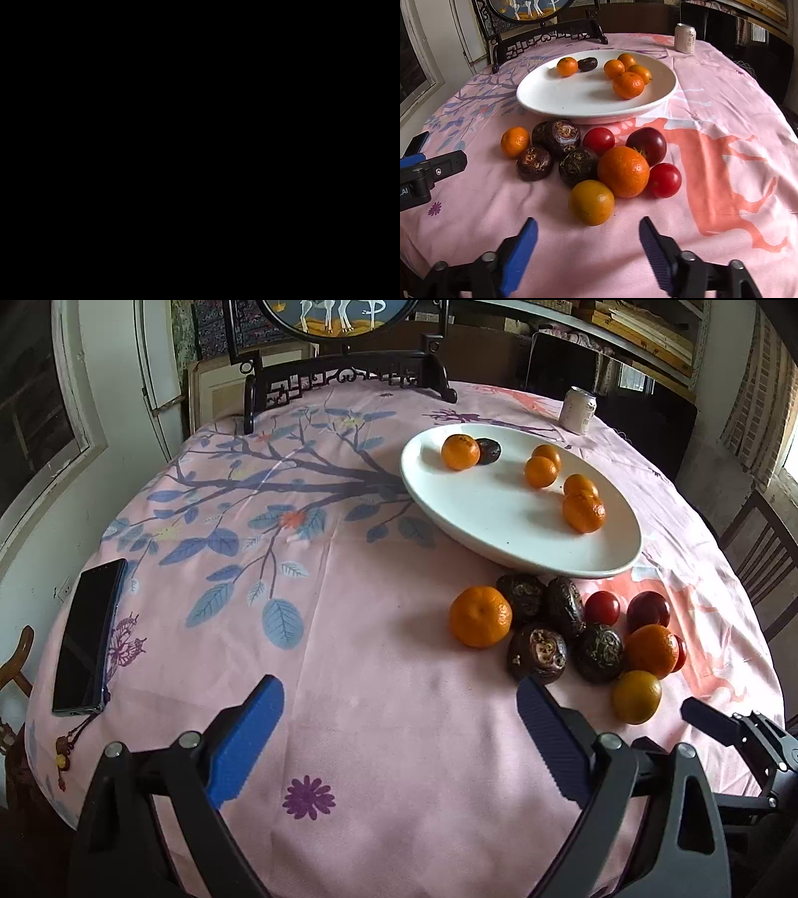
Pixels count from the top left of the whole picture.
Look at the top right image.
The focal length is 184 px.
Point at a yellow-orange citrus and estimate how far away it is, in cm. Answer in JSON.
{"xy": [591, 202], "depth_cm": 13.1}
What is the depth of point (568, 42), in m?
0.528
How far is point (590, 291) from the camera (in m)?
0.111
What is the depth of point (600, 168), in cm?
14.8
